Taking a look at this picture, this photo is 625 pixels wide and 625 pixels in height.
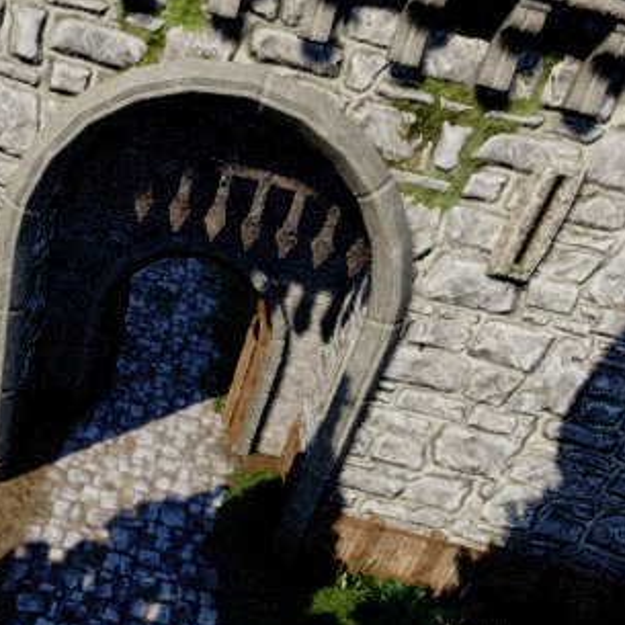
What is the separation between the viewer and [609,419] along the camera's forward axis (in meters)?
9.98

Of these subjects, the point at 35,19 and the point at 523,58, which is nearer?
the point at 35,19

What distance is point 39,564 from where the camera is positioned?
8433mm

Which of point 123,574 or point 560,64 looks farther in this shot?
point 123,574

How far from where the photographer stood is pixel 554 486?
1041cm

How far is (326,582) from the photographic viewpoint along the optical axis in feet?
33.5

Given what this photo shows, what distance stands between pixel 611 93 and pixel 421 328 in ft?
10.6

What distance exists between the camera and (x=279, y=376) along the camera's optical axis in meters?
12.2

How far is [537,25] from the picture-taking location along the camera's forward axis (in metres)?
7.52

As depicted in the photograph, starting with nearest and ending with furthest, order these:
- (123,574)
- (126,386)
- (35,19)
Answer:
(35,19)
(123,574)
(126,386)

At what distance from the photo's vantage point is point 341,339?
1111cm

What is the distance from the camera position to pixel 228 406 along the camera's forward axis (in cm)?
1304

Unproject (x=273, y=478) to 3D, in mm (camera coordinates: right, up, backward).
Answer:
(-776, -3162, -12196)

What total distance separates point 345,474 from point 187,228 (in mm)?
4727

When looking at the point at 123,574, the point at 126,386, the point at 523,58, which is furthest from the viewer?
the point at 126,386

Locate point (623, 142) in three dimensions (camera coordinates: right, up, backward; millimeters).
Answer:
(3332, 1812, -8443)

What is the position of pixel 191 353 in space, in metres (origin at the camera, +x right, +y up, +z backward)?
(-2.95, -1.01, -15.46)

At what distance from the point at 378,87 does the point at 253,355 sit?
6.06 m

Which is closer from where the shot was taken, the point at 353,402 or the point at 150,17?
the point at 150,17

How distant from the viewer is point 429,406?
966 centimetres

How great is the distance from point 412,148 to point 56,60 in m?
4.23

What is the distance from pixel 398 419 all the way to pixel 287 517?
237 cm

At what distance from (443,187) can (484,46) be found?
1492mm
